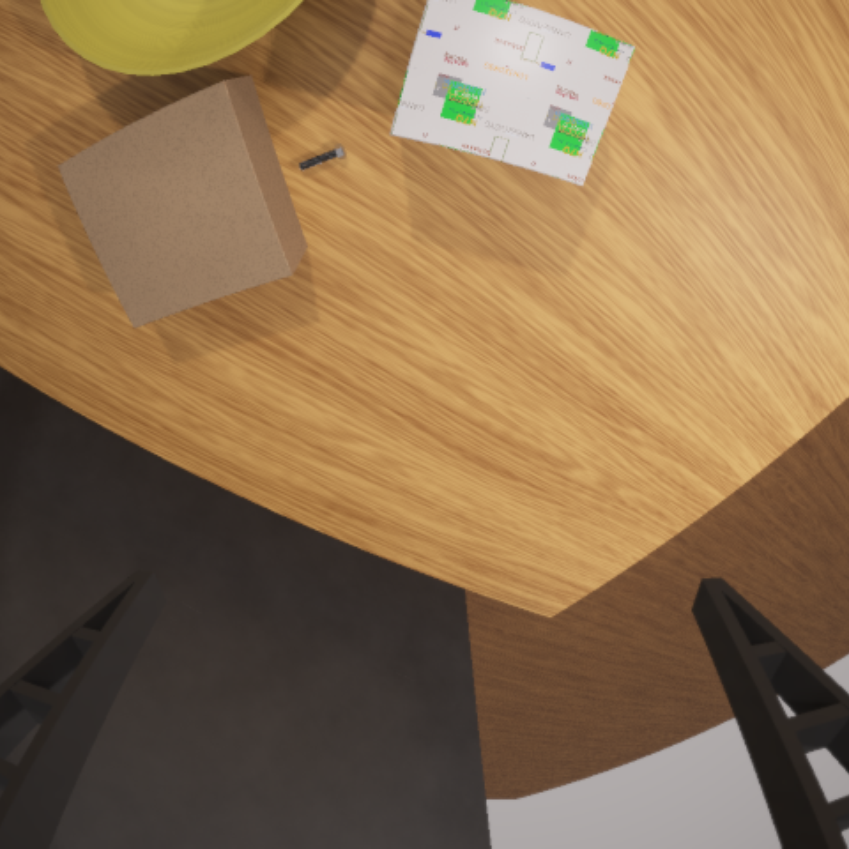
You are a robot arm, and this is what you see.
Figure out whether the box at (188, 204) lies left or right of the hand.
left
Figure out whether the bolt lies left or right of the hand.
left
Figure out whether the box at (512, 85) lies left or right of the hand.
right
